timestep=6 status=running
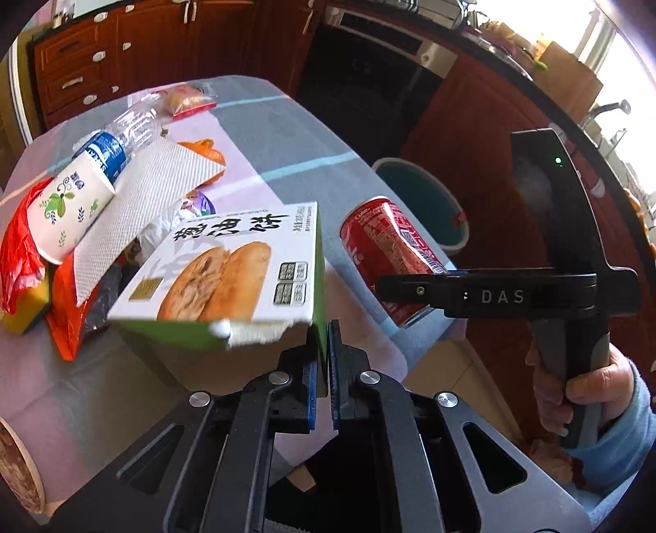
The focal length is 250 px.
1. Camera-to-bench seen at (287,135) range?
The bench seen at (287,135) sits about 32.8 cm away.
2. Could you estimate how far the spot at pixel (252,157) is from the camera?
I'd estimate 28.5 cm.
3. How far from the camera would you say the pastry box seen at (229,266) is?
9.9 cm, roughly.
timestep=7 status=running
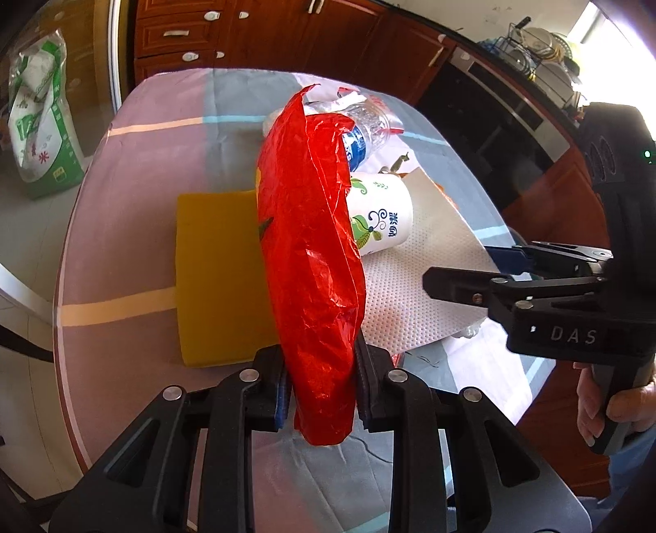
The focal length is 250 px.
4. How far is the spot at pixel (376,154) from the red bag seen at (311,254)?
Just about 26.4 cm.
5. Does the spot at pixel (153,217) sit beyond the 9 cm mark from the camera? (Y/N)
Y.
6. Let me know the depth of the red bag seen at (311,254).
The camera is 8.7 cm from the red bag seen at (311,254).
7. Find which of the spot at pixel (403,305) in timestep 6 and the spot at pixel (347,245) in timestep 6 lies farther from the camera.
The spot at pixel (347,245) in timestep 6 is further.
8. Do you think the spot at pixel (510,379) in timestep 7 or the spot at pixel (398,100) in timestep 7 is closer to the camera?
The spot at pixel (510,379) in timestep 7 sits closer.
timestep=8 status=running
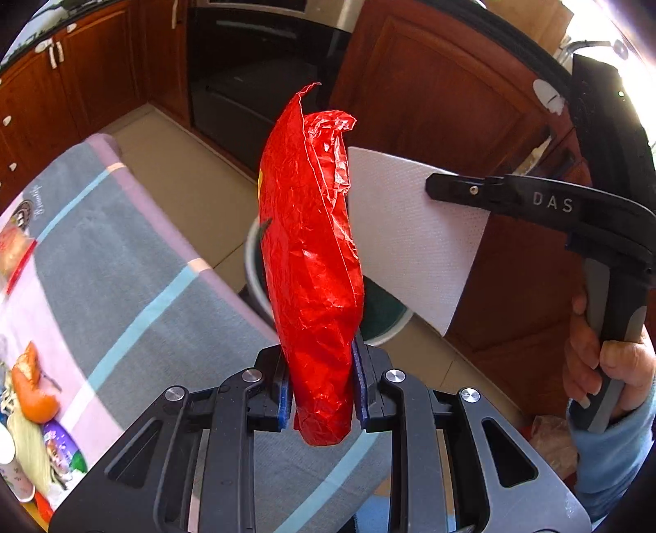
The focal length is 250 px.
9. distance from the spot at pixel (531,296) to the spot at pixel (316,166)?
I'd say 55.9 cm.
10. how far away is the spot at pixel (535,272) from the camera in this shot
36.3 cm from the camera.
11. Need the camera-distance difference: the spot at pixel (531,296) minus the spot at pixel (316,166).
Roughly 30.6 cm farther from the camera.
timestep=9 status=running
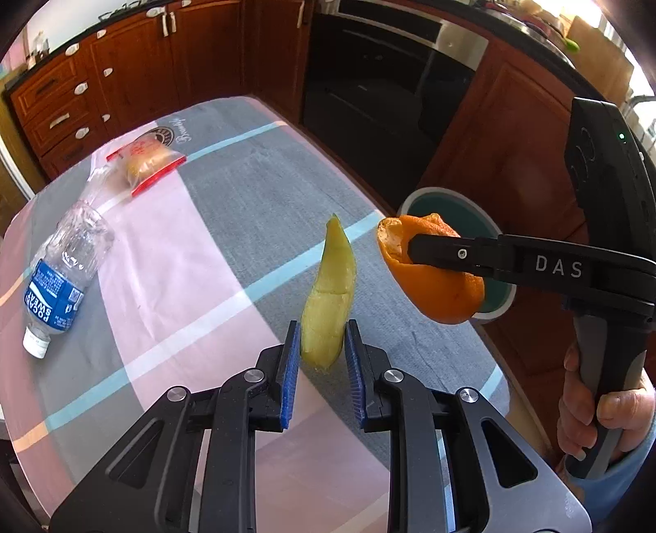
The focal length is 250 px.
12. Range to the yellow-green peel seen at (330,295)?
It's about 13.3 cm away.
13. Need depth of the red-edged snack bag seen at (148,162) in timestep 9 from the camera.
Depth: 22.9 cm.
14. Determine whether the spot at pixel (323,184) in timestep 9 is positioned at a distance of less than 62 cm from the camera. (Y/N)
Y.
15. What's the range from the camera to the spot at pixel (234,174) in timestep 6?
It's roughly 26.1 cm from the lens.
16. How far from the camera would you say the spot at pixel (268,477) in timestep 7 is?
Maybe 11.2 cm.
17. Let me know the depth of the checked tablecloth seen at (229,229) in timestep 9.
22.9 cm.
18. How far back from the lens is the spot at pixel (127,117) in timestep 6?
Looks like 18.8 cm.
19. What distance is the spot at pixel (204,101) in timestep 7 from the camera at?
Looks like 24.8 cm.
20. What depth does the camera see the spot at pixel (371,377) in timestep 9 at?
Somewhere near 7.9 cm.
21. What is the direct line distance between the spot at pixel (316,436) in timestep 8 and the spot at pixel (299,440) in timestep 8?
Around 10.5 cm.
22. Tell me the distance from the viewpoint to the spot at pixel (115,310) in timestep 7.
I'd estimate 12.6 cm.
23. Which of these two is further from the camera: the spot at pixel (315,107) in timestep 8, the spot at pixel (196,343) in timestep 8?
That's the spot at pixel (315,107) in timestep 8.
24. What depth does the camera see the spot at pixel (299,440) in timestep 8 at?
It's roughly 16.7 cm from the lens.
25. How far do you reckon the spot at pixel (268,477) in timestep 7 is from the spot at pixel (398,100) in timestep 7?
I'd say 63.8 cm.
